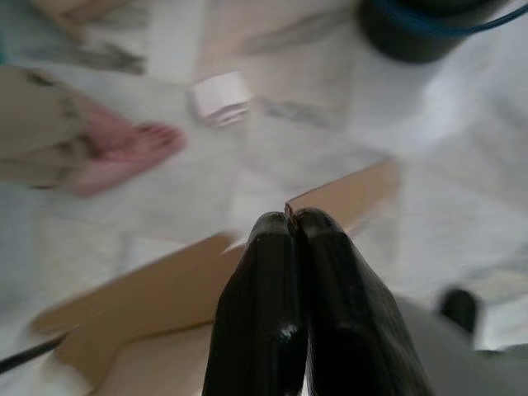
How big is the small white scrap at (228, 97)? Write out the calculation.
Physical span ≈ 11.5 cm
Opposite edges: (196, 108), (248, 91)
Span in pixels = √((248 - 196)² + (108 - 91)²) = 55 px
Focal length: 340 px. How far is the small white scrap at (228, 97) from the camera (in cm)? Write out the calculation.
Depth = focal length × physical span / span in pixels = 340 × 11.5 / 55 = 71.1 cm
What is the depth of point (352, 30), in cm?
76.3
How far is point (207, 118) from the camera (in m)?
0.692
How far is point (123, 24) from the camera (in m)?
0.828
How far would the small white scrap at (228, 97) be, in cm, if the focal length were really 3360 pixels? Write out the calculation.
Depth = focal length × physical span / span in pixels = 3360 × 11.5 / 55 = 702.5 cm
